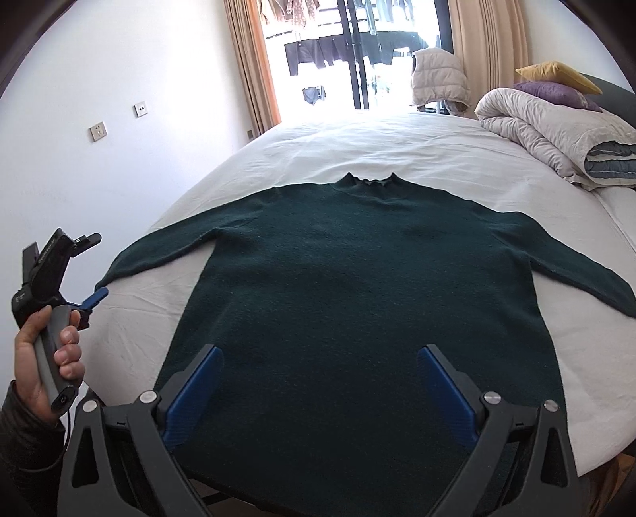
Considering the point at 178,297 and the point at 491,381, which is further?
the point at 178,297

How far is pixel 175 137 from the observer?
4.138 ft

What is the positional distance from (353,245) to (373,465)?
10.45 inches

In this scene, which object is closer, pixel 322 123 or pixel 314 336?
pixel 314 336

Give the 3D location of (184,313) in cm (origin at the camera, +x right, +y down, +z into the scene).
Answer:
(-17.3, 4.7, 28.2)

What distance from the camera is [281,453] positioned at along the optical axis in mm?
164

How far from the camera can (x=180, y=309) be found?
0.984 feet

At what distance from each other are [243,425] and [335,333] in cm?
12.7

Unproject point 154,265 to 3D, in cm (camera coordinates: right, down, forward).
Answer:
(-29.7, -2.1, 37.4)

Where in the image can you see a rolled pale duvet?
(557, 131)

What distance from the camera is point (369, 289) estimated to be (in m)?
0.27

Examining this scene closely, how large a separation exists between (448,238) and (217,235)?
0.36 meters

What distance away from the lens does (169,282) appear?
1.133 ft

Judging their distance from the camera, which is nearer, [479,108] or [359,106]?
[479,108]

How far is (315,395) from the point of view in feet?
0.65

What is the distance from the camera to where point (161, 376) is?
223mm

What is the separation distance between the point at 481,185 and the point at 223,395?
0.64m

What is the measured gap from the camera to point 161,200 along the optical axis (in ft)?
4.21
